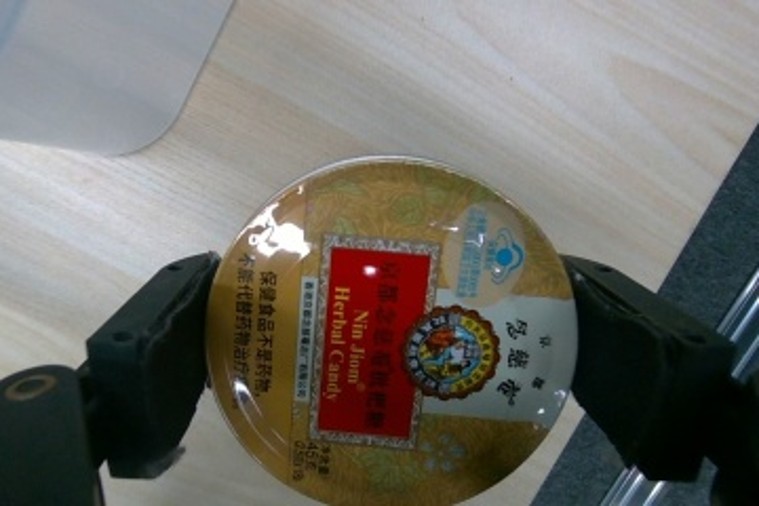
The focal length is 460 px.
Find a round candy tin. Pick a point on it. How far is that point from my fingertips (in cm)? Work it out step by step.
Where the fingertips would meet: pixel (379, 279), depth ≈ 11.2 cm
Round candy tin: pixel (391, 315), depth ≈ 6.9 cm
Forward = object depth - fingertip depth = 6.9 - 11.2 = -4.3 cm
Right of the fingertips ≈ -0.2 cm
Down from the fingertips ≈ 0.3 cm
Total distance = sqrt(forward^2 + right^2 + down^2) = sqrt((-4.3)^2 + (-0.2)^2 + 0.3^2) = 4.3 cm
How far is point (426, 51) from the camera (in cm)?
15.5
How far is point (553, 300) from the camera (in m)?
0.069
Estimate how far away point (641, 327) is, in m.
0.065
